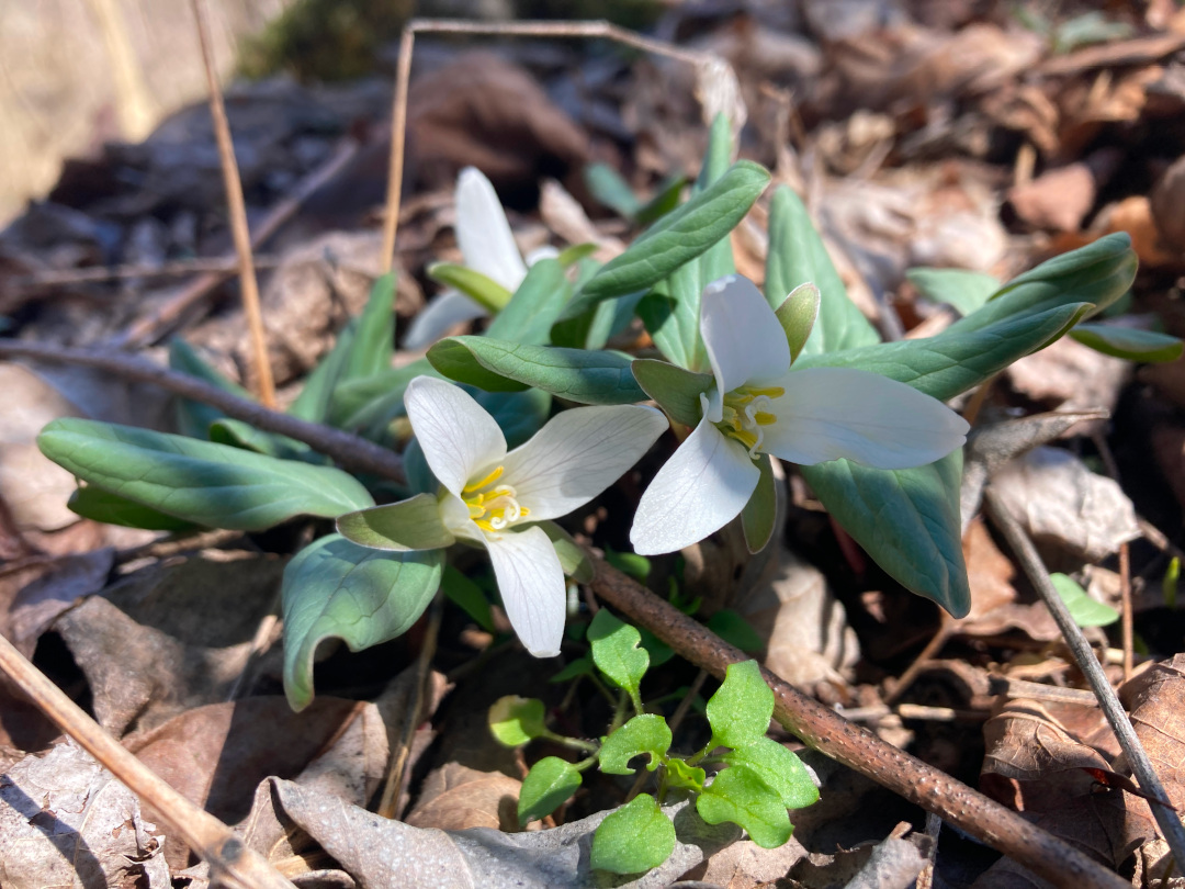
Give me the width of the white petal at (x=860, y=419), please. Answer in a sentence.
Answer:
The real width of the white petal at (x=860, y=419) is roughly 1.1 centimeters.
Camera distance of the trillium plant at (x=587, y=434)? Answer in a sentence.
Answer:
Seen from the camera, the trillium plant at (x=587, y=434) lies at a depth of 12.6 centimeters.
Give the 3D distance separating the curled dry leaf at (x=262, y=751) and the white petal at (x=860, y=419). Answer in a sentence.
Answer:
The estimated distance from the white petal at (x=860, y=419) to the curled dry leaf at (x=262, y=751) is 9.7 centimeters.
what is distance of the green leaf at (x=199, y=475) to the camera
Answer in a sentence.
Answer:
The green leaf at (x=199, y=475) lies at roughly 13.0 centimeters from the camera.
